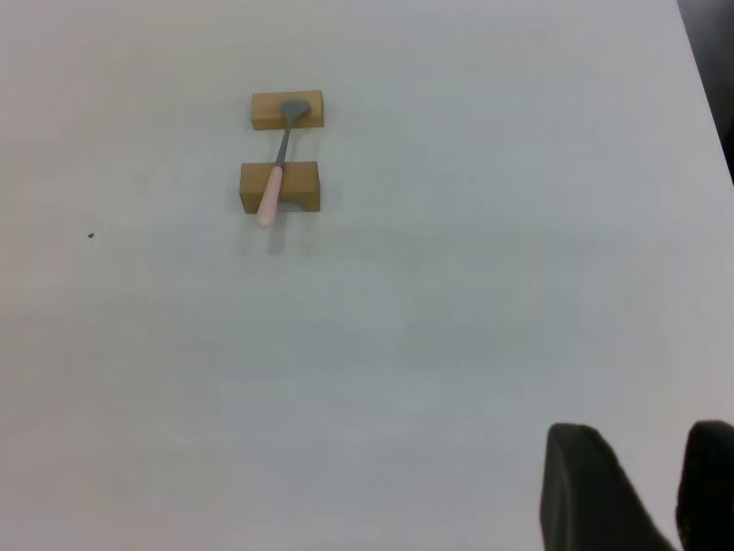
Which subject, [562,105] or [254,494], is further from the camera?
[562,105]

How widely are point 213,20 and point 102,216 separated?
0.237 metres

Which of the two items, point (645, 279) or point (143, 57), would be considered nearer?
point (645, 279)

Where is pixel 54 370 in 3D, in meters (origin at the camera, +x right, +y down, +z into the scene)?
(-0.219, 0.063, 0.501)

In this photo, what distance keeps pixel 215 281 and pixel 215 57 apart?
0.782 ft

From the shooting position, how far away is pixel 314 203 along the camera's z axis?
0.561 metres

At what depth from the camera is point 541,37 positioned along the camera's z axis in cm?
66.0

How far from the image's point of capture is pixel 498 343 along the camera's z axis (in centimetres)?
50.7

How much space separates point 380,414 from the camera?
0.482 meters

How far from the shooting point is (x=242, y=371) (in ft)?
1.638

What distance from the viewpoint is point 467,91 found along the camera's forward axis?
2.061ft

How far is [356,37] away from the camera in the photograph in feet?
2.172

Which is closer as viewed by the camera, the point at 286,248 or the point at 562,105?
the point at 286,248

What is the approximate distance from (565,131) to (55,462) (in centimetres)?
47.4

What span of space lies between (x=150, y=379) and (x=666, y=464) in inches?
14.01

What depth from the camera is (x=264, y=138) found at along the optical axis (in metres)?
0.604

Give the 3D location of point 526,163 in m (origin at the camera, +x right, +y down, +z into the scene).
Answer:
(0.139, -0.099, 0.588)

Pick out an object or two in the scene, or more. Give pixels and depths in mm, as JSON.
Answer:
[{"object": "pink spoon", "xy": [276, 177], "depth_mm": 544}]
